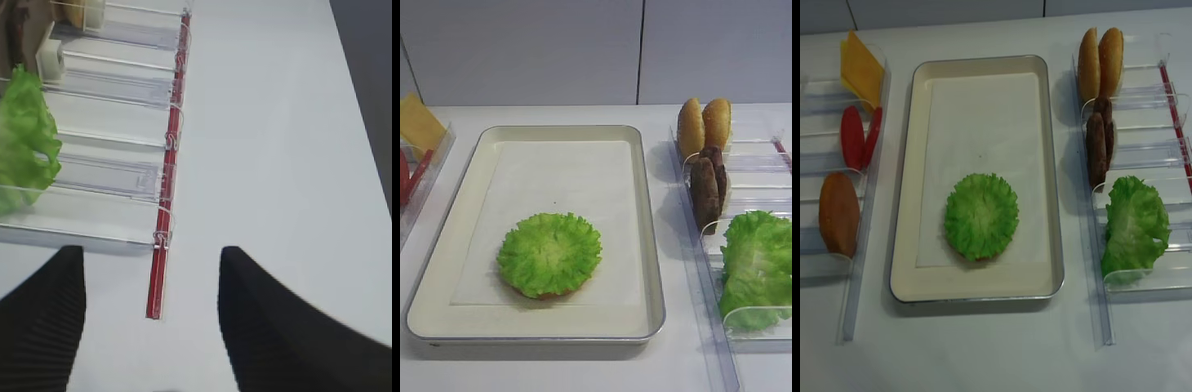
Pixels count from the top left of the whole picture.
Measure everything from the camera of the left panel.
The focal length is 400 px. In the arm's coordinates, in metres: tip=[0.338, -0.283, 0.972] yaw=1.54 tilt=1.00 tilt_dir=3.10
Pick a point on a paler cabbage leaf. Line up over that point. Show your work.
Paler cabbage leaf: pixel (9, 146)
Going straight down, the gripper lands at: (144, 374)
Offset right in the image ≈ -0.102 m
Offset up in the image ≈ 0.142 m
Image right, in the arm's axes = (cos(yaw), sin(yaw)) = (cos(1.54), sin(1.54)) = (0.031, 1.000)
Image up, in the arm's axes = (-sin(yaw), cos(yaw)) = (-1.000, 0.031)
Move = offset right * image right + offset up * image up = -0.102 * (0.031, 1.000) + 0.142 * (-1.000, 0.031) = (-0.145, -0.098) m
New position = tip + move = (0.338, -0.283) + (-0.145, -0.098) = (0.193, -0.381) m
Length of the move = sqrt((-0.145)^2 + (-0.098)^2) = 0.175 m
Lined up before moving (within 0.02 m)? 0.175 >= 0.02, so no
